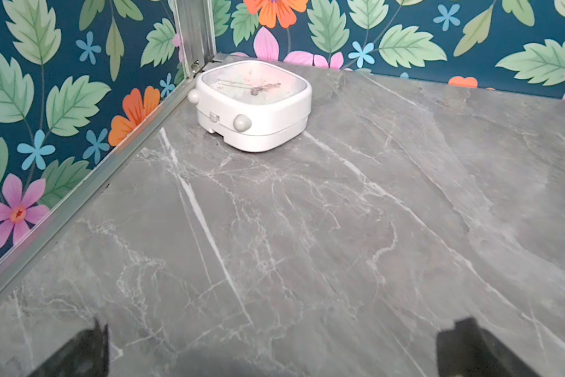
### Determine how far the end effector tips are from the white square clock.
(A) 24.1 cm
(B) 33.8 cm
(A) 24.1 cm

